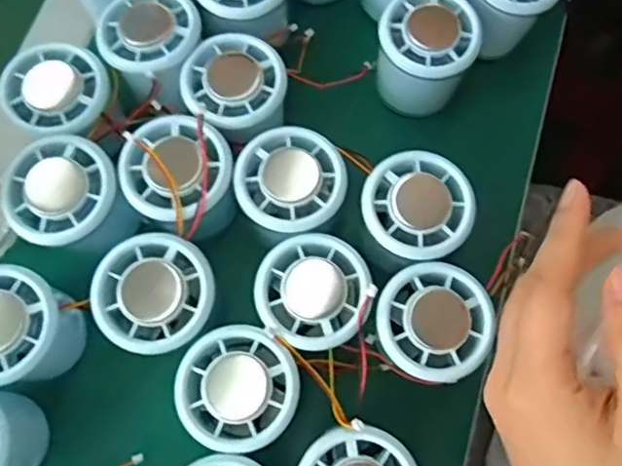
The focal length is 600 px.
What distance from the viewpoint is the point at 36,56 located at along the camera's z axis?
33.0 centimetres

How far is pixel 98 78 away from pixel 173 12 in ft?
0.185

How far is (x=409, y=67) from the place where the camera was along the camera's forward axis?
32.8 centimetres

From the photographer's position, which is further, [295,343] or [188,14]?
[188,14]

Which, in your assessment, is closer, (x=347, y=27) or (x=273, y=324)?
(x=273, y=324)

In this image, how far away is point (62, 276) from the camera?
1.160 feet

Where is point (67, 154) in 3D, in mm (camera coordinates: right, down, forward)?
(-125, -41, 309)

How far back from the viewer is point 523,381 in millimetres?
226

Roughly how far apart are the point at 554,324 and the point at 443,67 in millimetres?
163

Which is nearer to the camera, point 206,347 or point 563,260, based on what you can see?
point 563,260

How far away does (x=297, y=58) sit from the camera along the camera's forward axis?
1.242 feet

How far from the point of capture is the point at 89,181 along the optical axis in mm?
306

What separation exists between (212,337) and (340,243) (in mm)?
78

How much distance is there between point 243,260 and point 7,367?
0.137 metres

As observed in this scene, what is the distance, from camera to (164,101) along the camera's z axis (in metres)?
0.337

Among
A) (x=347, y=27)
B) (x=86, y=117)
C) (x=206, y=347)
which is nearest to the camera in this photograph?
(x=206, y=347)

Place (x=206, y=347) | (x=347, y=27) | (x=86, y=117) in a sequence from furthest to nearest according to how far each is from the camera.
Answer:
(x=347, y=27) → (x=86, y=117) → (x=206, y=347)

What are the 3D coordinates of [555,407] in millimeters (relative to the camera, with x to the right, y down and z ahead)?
(91, 65, 222)

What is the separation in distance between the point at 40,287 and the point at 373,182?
0.173 m

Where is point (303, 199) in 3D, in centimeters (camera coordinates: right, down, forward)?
(-0.4, -1.7, 30.5)

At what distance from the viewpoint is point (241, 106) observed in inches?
12.77

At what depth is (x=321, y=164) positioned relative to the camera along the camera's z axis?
0.317 m

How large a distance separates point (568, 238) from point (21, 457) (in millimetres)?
283
